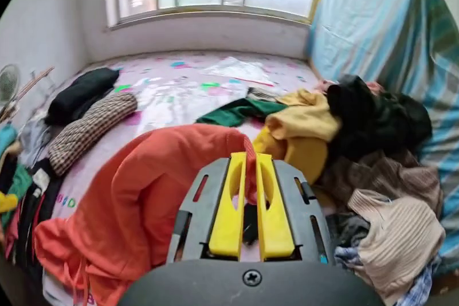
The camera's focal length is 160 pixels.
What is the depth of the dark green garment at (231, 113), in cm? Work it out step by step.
Actual size: about 50.0 cm
Opposite edges: (196, 121), (280, 103)
Size in the image = sqrt((280 - 196)^2 + (121 - 103)^2) = 86 px
Distance from the camera = focal length * actual size / size in the image = 160 * 50.0 / 86 = 93.0 cm
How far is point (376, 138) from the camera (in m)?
0.574
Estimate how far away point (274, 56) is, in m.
1.978
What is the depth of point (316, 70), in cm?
165.6
